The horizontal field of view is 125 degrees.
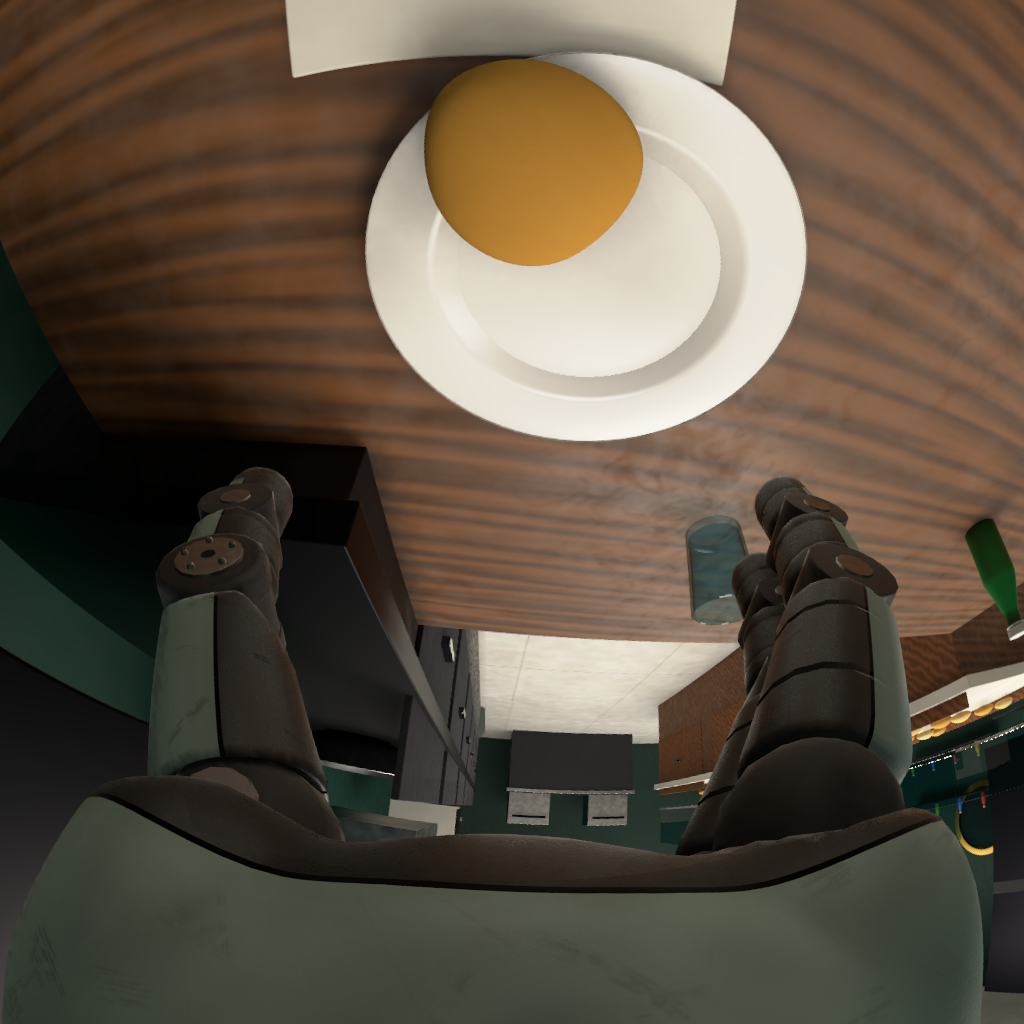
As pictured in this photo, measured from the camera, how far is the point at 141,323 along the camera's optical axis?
0.914 feet

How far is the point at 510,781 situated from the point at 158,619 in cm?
572.7

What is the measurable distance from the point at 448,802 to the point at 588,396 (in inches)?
58.01

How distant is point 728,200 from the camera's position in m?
0.19

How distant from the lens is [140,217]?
0.21m

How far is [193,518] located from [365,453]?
15.7cm

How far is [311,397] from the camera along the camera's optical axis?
34.7 cm

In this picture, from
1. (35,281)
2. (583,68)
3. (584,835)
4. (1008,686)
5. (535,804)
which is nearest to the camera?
(583,68)

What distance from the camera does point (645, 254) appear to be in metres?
0.23

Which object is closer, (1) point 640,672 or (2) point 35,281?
(2) point 35,281

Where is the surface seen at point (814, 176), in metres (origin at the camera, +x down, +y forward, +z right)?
(-0.188, 0.177, 0.169)

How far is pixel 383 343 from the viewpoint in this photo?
0.999 feet

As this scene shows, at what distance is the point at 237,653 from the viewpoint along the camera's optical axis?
6.6cm

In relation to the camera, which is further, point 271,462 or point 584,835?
point 584,835

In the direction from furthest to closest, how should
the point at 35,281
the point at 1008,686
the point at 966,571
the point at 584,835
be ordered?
the point at 584,835 > the point at 1008,686 > the point at 966,571 > the point at 35,281

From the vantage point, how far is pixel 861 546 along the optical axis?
1.519 ft

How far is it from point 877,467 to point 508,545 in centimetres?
39.3

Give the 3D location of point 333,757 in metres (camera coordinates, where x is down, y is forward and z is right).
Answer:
(0.603, 0.990, -0.438)

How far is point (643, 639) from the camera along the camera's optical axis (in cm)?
70.9

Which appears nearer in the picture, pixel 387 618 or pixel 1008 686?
pixel 387 618

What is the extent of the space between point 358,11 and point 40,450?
1.969 feet

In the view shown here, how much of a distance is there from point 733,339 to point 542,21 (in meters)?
0.22

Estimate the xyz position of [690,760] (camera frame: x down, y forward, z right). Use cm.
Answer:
(200.7, 324.8, 144.2)
